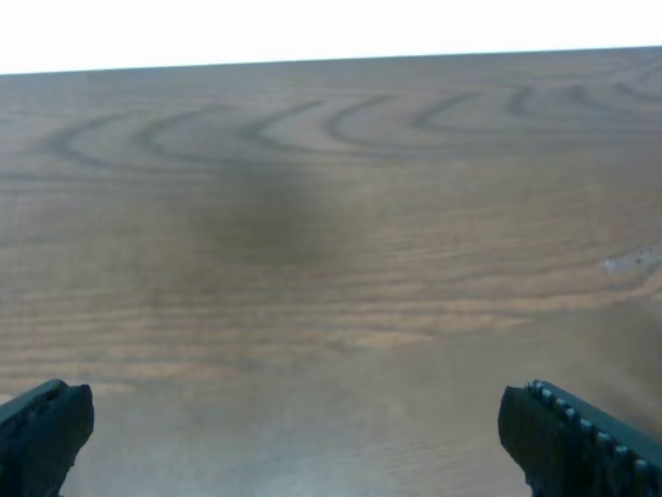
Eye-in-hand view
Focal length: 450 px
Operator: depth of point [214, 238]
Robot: Around 42.5 centimetres.
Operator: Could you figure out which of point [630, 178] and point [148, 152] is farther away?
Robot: Point [630, 178].
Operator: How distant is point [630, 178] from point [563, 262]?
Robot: Around 16.4 centimetres.
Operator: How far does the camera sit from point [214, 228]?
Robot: Around 42.9 centimetres.
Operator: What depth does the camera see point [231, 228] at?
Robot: Around 43.2 centimetres.
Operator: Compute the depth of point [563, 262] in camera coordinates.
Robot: Around 48.8 centimetres.
